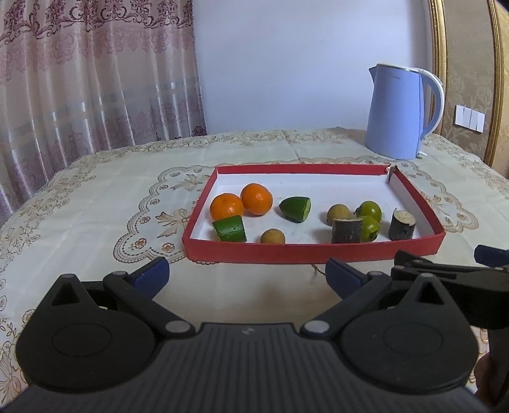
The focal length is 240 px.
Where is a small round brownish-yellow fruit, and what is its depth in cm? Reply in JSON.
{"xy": [273, 235], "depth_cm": 25.4}
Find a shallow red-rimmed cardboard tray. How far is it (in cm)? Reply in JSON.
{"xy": [327, 184], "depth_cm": 38.7}
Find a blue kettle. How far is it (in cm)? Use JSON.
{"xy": [396, 131], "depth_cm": 46.9}
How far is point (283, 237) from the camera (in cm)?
26.0
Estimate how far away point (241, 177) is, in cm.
40.1
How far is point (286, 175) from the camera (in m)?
0.394
